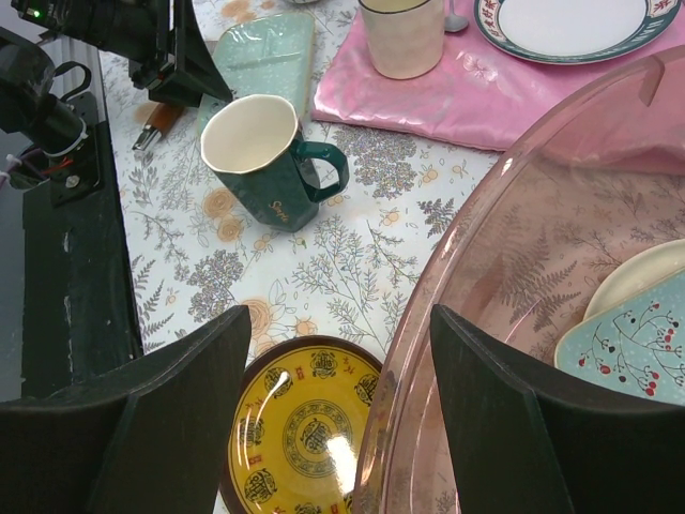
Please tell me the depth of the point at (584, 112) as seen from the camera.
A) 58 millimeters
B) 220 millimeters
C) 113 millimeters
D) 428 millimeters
B
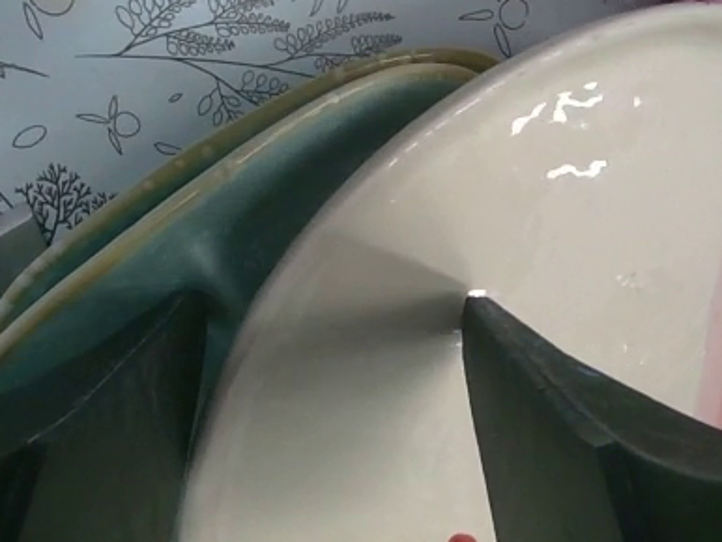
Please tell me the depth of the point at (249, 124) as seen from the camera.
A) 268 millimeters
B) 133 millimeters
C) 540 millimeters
B
